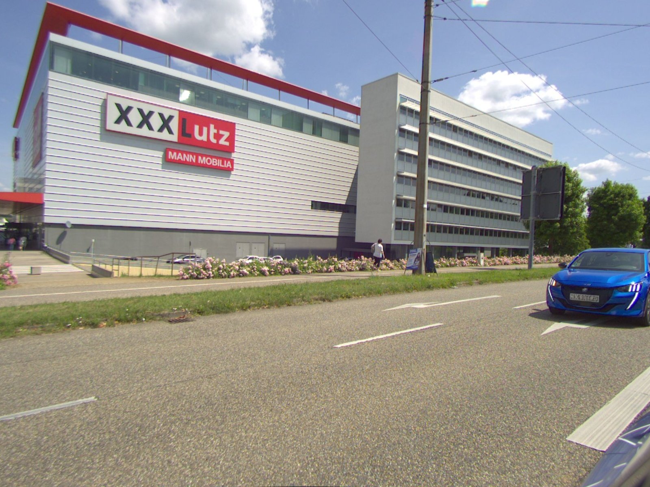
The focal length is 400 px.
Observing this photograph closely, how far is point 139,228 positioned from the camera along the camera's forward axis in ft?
173

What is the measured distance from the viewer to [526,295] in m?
12.1

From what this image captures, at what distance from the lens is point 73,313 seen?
6.83 meters

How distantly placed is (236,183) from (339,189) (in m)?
21.8

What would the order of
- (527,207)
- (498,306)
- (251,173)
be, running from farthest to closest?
(251,173), (527,207), (498,306)

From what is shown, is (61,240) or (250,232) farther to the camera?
(250,232)

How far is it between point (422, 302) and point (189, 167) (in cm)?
5268

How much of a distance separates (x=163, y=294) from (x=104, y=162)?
48.2m

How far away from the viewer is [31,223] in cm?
5881

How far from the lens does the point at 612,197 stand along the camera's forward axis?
1613 inches

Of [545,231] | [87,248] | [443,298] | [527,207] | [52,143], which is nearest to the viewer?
[443,298]

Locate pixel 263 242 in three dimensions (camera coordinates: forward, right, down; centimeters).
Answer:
(6559, -1019, -9)

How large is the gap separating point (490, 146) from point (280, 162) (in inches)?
1613

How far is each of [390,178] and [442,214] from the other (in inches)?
533

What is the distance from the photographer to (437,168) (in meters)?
67.3

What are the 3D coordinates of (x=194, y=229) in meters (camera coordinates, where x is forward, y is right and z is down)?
(57.77, -18.98, -1.89)

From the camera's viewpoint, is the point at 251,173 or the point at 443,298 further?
the point at 251,173

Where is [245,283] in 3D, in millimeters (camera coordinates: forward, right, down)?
(12387, -2471, 1180)

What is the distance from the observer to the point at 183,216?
5637cm

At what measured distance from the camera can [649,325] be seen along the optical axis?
7.86m

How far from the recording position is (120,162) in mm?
50557

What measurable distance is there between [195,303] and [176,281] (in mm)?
4637

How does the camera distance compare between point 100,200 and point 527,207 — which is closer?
point 527,207
